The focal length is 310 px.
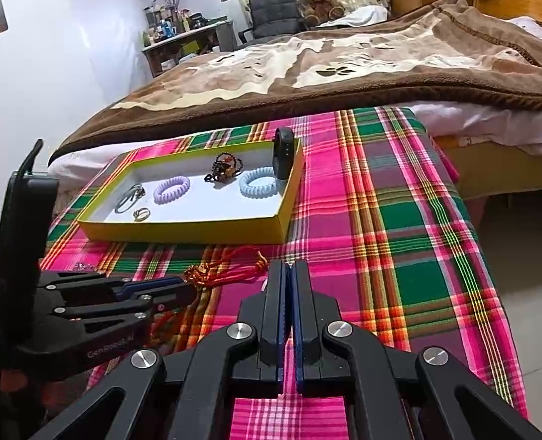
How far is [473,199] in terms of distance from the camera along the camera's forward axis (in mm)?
619

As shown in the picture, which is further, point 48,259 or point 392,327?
point 48,259

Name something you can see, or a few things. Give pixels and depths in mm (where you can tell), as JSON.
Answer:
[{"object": "brown blanket", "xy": [362, 68]}, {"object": "tray", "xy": [188, 230], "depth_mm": 291}]

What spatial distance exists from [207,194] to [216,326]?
190 millimetres

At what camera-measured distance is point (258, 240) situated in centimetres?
28.0

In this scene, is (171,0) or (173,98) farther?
(171,0)

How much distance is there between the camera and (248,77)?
1018 millimetres

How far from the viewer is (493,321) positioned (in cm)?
16.3

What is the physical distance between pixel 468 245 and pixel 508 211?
83.7 centimetres

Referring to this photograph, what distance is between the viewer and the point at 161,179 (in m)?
0.440

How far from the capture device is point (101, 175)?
52.8cm

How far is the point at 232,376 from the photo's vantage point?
7.0cm

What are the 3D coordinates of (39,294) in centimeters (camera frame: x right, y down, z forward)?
(-15.3, 5.3, 15.5)

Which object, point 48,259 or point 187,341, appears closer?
point 187,341

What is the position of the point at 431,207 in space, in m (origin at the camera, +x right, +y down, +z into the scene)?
(0.150, -0.010, 0.261)

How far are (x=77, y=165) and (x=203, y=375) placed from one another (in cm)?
86.9

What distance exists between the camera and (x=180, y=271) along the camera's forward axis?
0.929 feet

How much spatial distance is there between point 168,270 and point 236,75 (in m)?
0.977
